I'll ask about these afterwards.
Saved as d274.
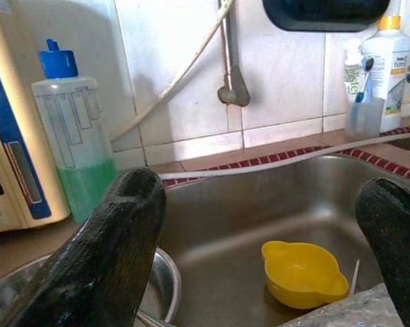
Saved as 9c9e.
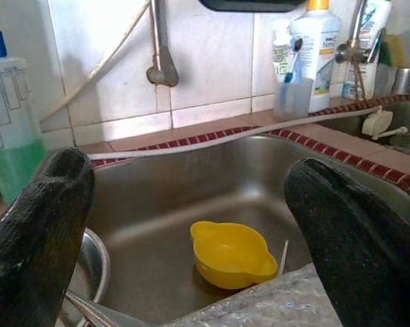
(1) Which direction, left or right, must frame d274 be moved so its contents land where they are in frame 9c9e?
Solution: Left
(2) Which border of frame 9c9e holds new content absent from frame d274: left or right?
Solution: Right
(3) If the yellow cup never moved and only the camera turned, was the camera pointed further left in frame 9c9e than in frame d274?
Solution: No
